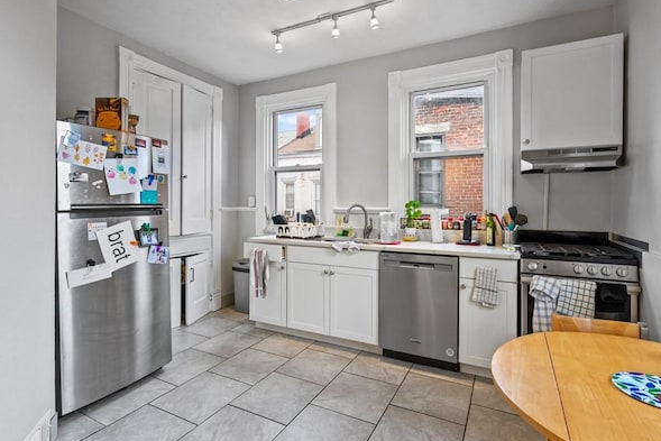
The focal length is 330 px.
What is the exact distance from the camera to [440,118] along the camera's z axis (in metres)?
3.14

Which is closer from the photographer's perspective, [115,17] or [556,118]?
[556,118]

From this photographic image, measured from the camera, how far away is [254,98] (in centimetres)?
414

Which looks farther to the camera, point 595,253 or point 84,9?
point 84,9

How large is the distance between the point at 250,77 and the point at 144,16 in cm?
141

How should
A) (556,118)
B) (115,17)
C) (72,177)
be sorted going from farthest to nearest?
(115,17) → (556,118) → (72,177)

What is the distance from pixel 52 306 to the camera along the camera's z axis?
5.87 feet

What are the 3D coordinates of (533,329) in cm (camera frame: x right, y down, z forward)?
(131, 70, 209)

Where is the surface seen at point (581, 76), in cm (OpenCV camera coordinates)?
(175, -100, 222)

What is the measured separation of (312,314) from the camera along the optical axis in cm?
301

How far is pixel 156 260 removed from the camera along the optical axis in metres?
2.37

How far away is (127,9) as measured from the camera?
2595mm

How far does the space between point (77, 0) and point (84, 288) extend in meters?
2.14

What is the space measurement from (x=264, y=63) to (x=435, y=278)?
285cm

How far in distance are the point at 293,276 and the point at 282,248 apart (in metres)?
0.28

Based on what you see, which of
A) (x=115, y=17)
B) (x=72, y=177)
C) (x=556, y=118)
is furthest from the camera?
(x=115, y=17)

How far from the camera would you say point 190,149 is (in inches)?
141

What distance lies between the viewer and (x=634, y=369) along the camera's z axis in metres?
0.99

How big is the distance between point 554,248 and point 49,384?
3.18 m

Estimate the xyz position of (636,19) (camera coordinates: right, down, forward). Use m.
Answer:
(1.94, -1.27, 2.00)

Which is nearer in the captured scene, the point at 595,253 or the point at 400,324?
the point at 595,253

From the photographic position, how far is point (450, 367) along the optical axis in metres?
2.48

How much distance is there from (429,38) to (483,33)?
46 cm
